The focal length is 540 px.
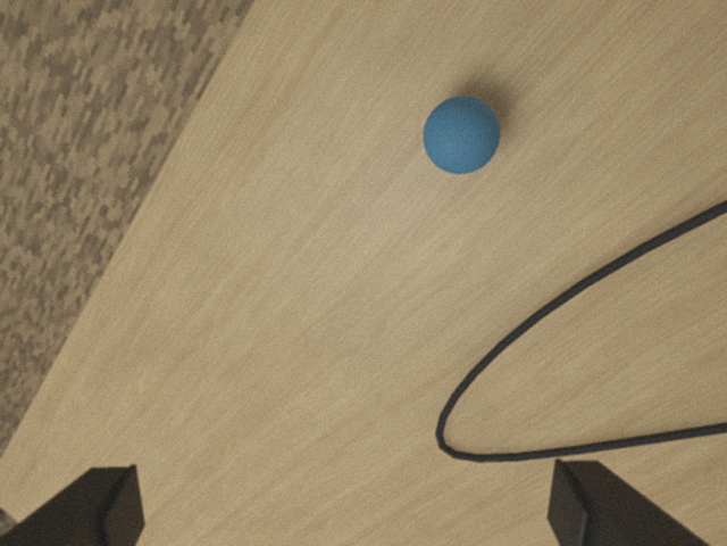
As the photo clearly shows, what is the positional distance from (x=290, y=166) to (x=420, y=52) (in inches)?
4.53

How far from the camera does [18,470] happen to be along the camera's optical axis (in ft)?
2.19

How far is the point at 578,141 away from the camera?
1.004 ft

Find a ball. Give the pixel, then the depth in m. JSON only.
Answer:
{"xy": [461, 134], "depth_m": 0.284}

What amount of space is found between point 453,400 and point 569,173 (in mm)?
183

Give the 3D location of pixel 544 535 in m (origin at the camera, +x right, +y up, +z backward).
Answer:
(0.145, -0.210, -0.436)

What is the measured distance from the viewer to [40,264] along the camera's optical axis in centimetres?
142.7

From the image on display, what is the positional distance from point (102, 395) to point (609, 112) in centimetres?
51.6

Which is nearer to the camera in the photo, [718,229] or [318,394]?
[718,229]

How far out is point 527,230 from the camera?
337 mm

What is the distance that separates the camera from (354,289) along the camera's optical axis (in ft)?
1.30

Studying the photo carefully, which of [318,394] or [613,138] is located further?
[318,394]

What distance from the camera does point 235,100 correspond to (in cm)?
36.4

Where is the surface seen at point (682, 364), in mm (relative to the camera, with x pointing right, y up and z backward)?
(200, -57, -340)

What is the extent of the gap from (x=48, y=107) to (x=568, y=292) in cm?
125.2

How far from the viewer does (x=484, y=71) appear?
306mm

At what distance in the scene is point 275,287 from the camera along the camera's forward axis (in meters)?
0.42

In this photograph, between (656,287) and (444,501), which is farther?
(444,501)
